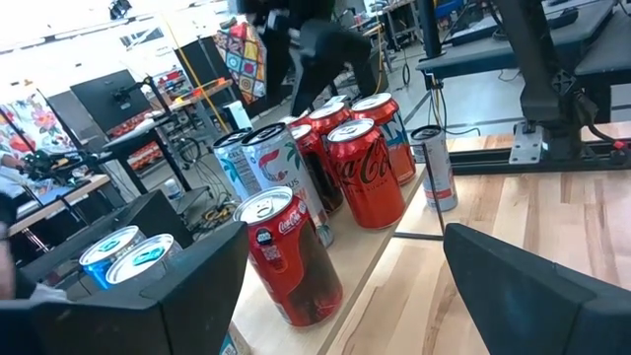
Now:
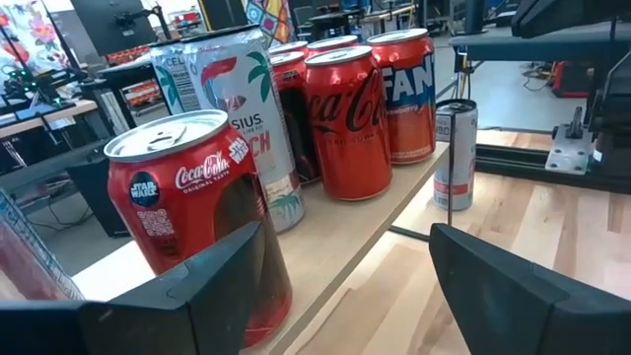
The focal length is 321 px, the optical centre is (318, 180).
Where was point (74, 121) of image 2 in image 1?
[87, 196]
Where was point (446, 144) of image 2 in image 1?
[423, 165]
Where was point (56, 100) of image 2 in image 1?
[71, 180]
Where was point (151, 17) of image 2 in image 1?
[143, 87]
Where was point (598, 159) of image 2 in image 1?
[546, 148]
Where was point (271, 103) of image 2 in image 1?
[302, 169]
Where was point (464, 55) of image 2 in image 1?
[432, 75]
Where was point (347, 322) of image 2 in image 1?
[380, 311]
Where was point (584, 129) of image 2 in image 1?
[534, 125]
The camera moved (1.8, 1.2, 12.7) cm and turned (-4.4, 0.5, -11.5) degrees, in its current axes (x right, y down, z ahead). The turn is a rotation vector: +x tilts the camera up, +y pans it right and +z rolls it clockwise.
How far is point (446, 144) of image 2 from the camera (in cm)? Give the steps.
In image 1: (423, 165)
Lens distortion: small
With the camera's turn undone = (423, 165) rotated by (4.4, -0.5, 11.5) degrees = (424, 161)
Shift in x = 424 - 446 = -22 px
Pixels from centre = 424 - 318 = 106 px
Depth = (focal length * move right - pixels from centre * move ahead) / shift = (321 * 1.8 - 106 * 12.7) / (-22) = (577.8 - 1346.2) / (-22) = -768.4 / (-22) = 34.9 cm
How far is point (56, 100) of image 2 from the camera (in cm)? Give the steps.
In image 1: (71, 180)
Lens distortion: small
With the camera's turn undone = (71, 180) rotated by (4.4, -0.5, 11.5) degrees = (72, 105)
Shift in x = 72 - 56 = 16 px
Pixels from centre = 72 - 318 = -246 px
Depth = (focal length * move right - pixels from centre * move ahead) / shift = (321 * 1.8 - (-246) * 12.7) / 16 = (577.8 - (-3124.2)) / 16 = 3702 / 16 = 231.4 cm
